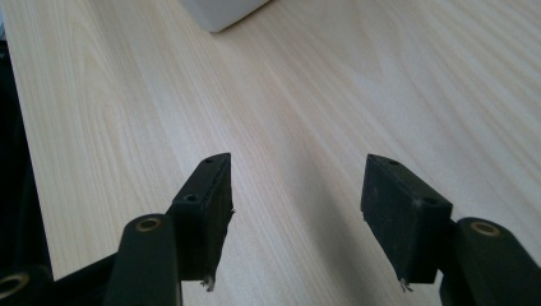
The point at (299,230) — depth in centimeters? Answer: Its depth is about 15.0 centimetres.
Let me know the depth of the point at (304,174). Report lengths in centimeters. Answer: Approximately 15.6 centimetres.
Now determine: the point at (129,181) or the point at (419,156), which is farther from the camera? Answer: Farther: the point at (129,181)
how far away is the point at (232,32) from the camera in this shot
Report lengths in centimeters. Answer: 19.3 centimetres or so.
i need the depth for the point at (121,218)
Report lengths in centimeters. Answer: Roughly 17.7 centimetres.
